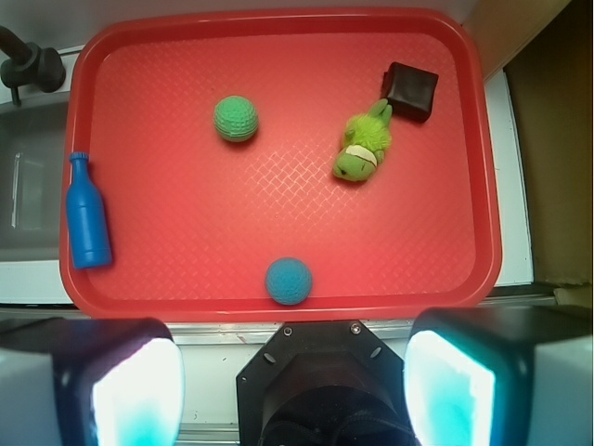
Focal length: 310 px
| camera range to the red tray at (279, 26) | 31.4 centimetres |
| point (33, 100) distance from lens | 32.8 centimetres |
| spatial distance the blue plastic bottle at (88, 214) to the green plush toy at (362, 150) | 25.7 centimetres |
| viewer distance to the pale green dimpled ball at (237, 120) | 28.1 centimetres |
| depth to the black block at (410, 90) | 28.8 centimetres |
